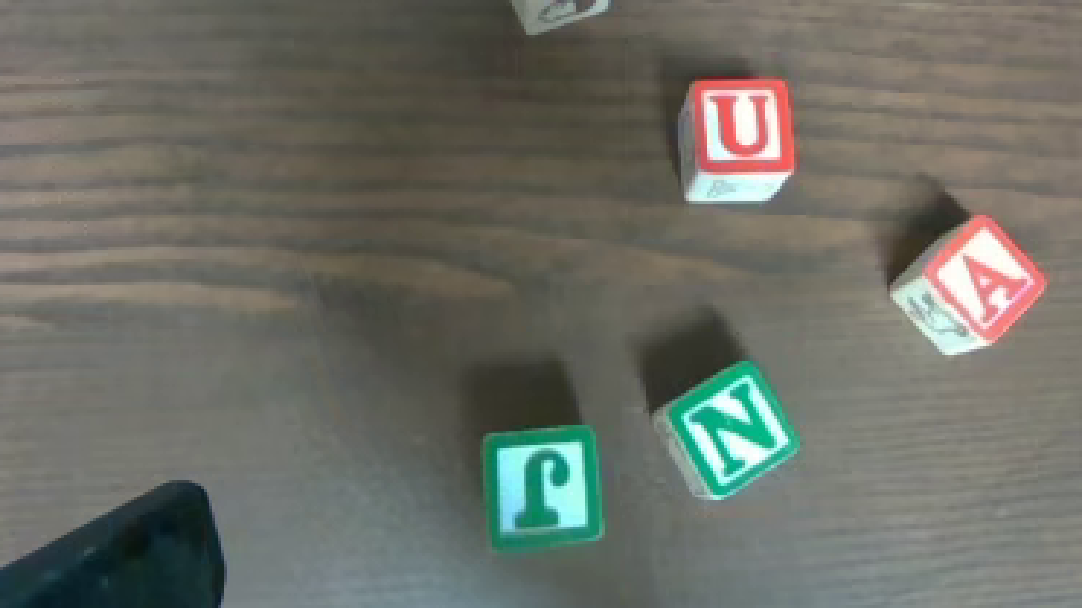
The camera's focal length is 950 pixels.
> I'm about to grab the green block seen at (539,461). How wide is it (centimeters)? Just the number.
3.1
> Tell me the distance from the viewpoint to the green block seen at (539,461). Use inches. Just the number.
10.0
